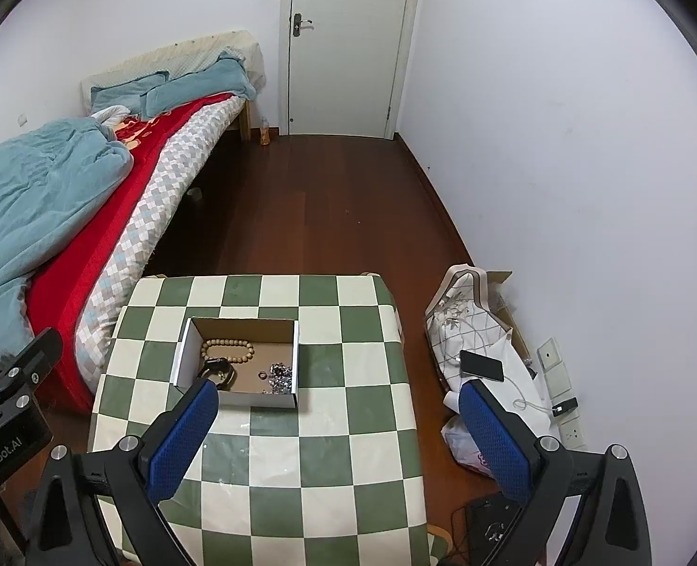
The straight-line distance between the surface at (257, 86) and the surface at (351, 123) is eighty-two centimetres.
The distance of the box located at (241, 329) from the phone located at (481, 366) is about sixty-seven centimetres.
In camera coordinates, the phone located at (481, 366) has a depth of seventy-seven centimetres.
